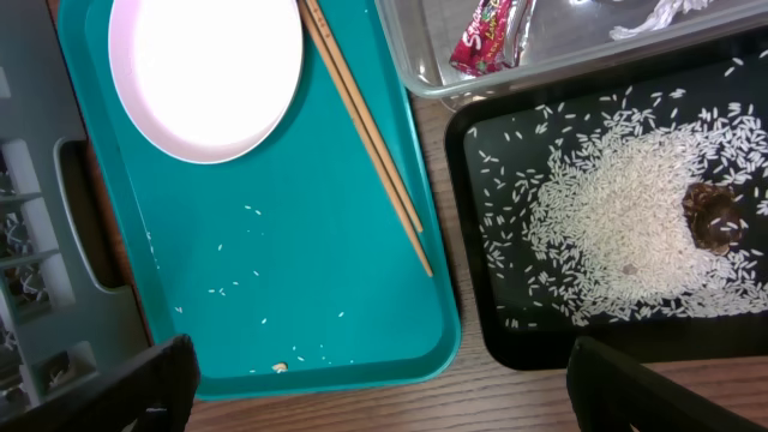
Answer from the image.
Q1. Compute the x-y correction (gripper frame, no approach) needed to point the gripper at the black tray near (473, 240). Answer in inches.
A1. right: 2.7 inches and down: 2.8 inches

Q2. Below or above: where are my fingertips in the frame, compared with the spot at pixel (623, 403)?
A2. above

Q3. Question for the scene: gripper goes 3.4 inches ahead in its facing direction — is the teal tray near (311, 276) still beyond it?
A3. yes

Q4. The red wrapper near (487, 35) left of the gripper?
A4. no

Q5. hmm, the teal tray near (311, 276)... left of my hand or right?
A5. left

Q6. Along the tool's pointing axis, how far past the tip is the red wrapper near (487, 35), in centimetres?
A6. 21.6 centimetres

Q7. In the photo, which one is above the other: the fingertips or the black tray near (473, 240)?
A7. the black tray near (473, 240)

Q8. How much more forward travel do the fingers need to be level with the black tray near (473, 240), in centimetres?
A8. 19.2 centimetres

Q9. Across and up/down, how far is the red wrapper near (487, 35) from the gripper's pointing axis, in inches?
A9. right: 2.8 inches and up: 2.9 inches

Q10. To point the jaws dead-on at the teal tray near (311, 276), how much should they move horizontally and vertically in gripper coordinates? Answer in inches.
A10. left: 2.4 inches and down: 4.7 inches

